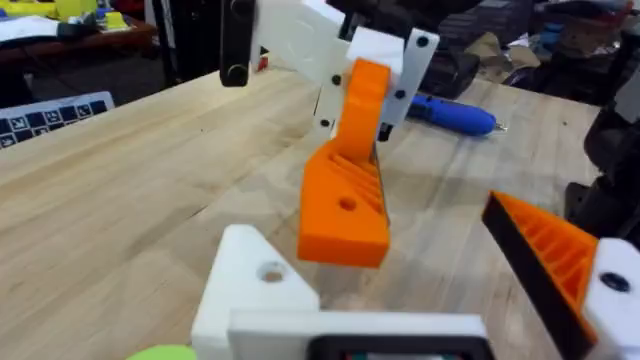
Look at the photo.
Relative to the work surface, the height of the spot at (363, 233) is 187mm.
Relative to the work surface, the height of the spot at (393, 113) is 175mm.
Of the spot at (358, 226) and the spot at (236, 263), the spot at (236, 263) is higher.
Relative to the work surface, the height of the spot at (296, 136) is 0mm.
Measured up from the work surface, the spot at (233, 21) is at 212mm.
